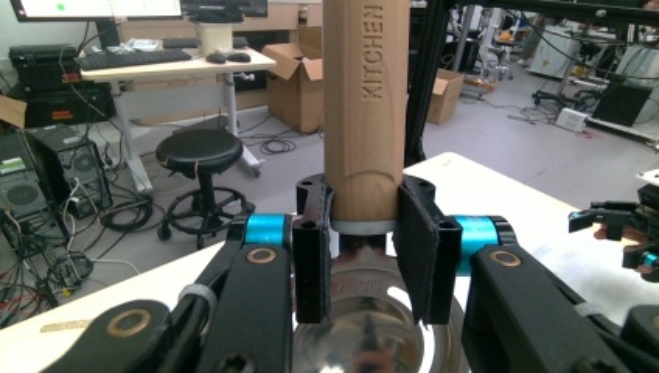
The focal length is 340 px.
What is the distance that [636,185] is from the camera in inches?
87.40

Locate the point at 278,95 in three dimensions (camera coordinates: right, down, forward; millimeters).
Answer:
(-389, -696, 2580)

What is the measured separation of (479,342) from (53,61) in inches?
111.47

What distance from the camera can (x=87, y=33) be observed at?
150.5 cm

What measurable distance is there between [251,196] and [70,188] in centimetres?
77.1

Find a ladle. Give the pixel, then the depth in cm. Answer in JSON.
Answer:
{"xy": [364, 117], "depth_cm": 9.4}

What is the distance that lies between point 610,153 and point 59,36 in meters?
4.044

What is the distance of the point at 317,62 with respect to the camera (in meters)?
2.251

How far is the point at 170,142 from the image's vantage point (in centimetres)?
126.4

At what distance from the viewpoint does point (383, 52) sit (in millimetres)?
90

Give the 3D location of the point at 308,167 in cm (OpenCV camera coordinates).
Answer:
(-13.1, -12.0, 208.1)

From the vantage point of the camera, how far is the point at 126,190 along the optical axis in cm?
169.3

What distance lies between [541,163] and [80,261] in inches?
107.99

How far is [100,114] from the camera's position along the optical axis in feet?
7.681

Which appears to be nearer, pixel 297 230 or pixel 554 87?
pixel 297 230

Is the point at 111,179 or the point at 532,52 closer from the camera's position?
the point at 111,179

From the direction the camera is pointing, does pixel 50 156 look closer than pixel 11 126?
Yes

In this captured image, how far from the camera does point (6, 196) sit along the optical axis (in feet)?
3.940
